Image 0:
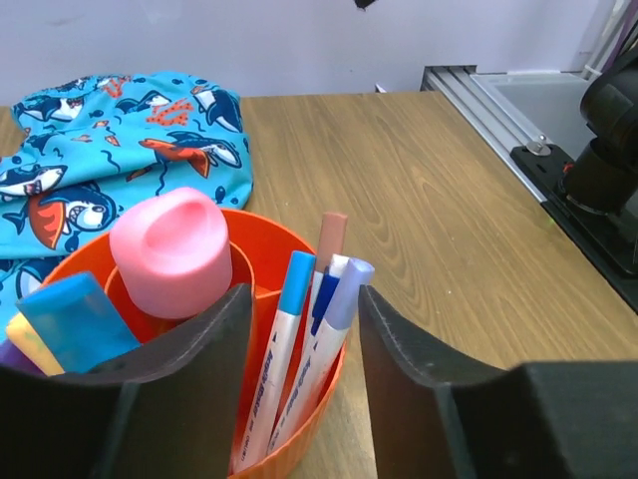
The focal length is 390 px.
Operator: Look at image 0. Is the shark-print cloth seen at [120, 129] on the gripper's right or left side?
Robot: left
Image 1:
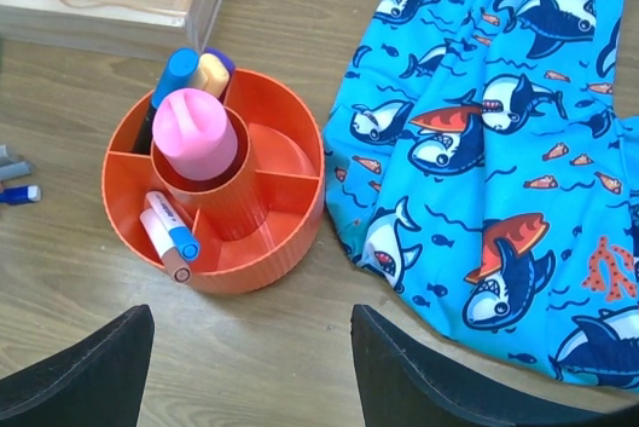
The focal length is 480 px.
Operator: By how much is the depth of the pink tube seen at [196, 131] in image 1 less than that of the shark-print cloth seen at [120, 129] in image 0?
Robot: 108 millimetres
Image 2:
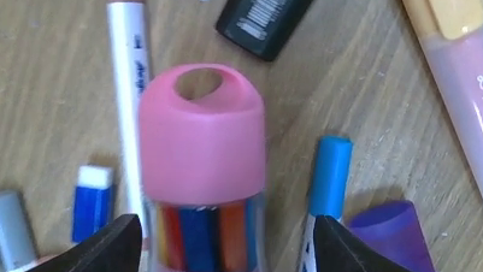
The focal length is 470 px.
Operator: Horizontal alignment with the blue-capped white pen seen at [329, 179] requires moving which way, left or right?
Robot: right
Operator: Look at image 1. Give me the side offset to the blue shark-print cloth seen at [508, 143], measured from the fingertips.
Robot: right: 176 millimetres
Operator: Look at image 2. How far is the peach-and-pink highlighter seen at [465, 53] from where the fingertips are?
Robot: ~96 millimetres
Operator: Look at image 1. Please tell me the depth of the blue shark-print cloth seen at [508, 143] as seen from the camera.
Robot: ~332 millimetres
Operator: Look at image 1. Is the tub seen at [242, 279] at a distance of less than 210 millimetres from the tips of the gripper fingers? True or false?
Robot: true
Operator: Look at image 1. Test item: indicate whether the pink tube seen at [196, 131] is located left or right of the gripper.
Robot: left
